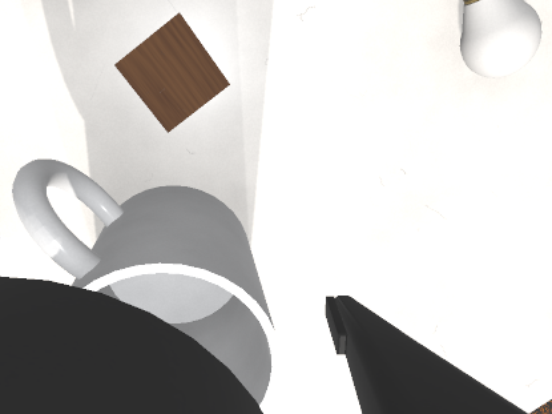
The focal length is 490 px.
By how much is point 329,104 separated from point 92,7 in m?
0.11

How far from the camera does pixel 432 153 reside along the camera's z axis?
9.72 inches

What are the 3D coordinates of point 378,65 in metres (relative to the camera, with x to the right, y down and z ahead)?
(0.046, -0.063, 0.231)

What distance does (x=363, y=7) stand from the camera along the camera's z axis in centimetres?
22.4

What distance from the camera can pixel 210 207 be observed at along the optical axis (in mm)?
214

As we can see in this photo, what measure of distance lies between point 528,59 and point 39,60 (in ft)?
0.67

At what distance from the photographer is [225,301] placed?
9.73 inches

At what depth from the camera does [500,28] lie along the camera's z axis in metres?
0.21

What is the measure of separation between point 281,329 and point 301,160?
9.2cm

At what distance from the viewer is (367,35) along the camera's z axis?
0.23 meters

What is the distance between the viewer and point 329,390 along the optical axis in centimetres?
27.7

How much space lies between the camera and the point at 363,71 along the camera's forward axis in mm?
231

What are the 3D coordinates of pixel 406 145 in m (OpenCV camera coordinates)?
(0.063, -0.029, 0.244)

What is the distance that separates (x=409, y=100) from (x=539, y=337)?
166 millimetres
